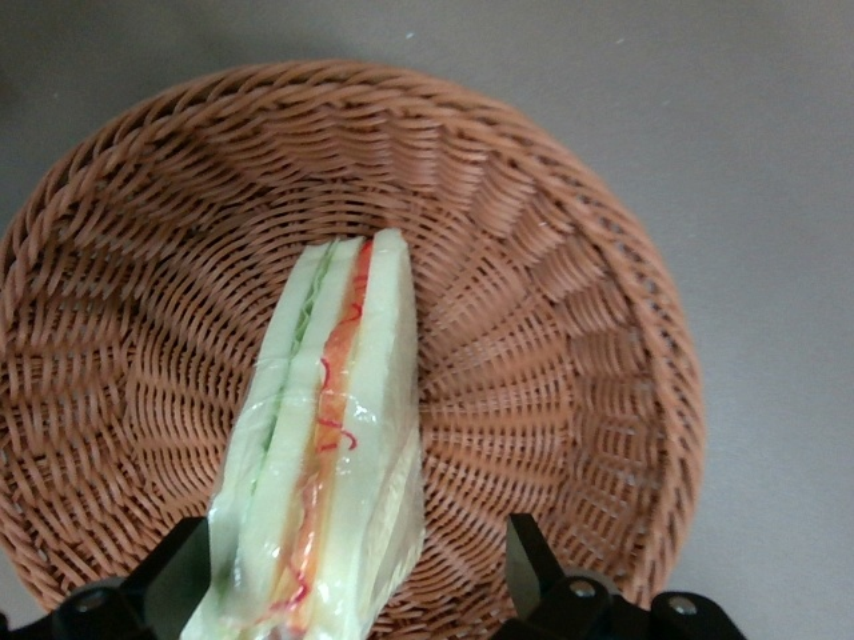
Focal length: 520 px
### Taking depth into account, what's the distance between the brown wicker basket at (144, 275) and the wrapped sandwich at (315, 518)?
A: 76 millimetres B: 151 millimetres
B

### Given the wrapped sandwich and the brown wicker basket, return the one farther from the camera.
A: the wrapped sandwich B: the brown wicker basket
B

